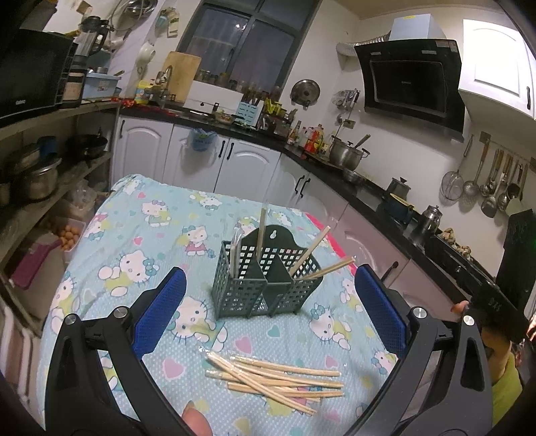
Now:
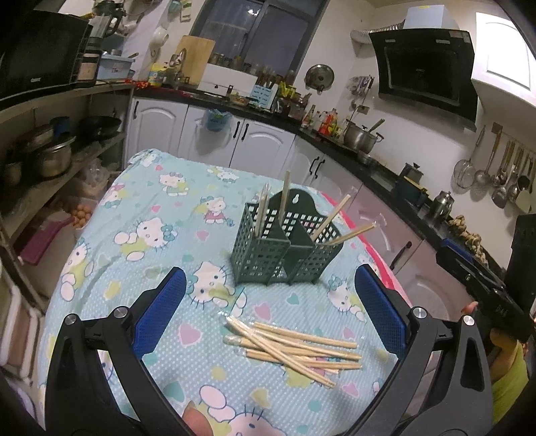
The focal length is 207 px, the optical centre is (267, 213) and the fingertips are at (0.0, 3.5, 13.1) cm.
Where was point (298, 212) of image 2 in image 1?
[277, 246]
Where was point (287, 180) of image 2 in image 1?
[264, 216]
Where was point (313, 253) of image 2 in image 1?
[292, 287]
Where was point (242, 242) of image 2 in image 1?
[220, 280]
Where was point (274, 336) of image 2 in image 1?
[254, 370]
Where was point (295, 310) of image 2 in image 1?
[276, 342]
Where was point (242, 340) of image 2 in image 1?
[223, 374]
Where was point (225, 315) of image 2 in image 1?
[206, 351]
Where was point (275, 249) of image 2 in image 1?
[252, 287]
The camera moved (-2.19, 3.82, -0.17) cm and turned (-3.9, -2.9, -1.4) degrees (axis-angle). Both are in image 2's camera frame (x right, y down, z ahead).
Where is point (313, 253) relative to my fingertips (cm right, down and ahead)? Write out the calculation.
Match in image 1: (292, 287)
Lens distortion: too large to triangulate
Depth ≈ 35.2 cm
Right of the camera ≈ 8.0 cm
Down from the camera ≈ 6.9 cm
From the fingertips = (right, down, depth) − fingertips = (8.0, 6.9, 35.2) − (0.0, 3.5, 13.1) = (8.0, 3.4, 22.1) cm
Would the fingertips close on that exact spot? no
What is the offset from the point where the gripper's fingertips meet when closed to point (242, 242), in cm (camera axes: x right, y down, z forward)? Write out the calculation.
Match in image 1: (220, 280)
Lens distortion: too large to triangulate
Depth ≈ 33.4 cm
Right of the camera = (x − centre x) × depth / focal length = (242 − 267) × 33.4 / 207 = -4.0 cm
Down from the camera = (y − centre y) × depth / focal length = (242 − 213) × 33.4 / 207 = 4.7 cm
From the fingertips = (right, down, depth) − fingertips = (-4.0, 4.7, 33.4) − (0.0, 3.5, 13.1) = (-4.0, 1.2, 20.3) cm
Would the fingertips close on that exact spot? no
